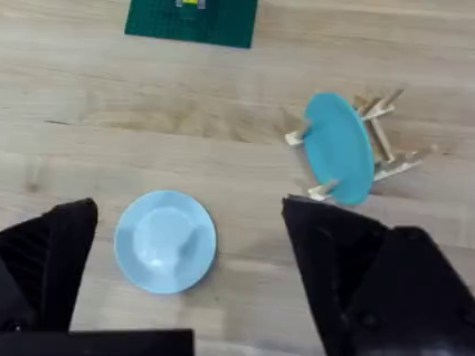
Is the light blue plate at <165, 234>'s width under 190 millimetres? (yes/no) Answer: Yes
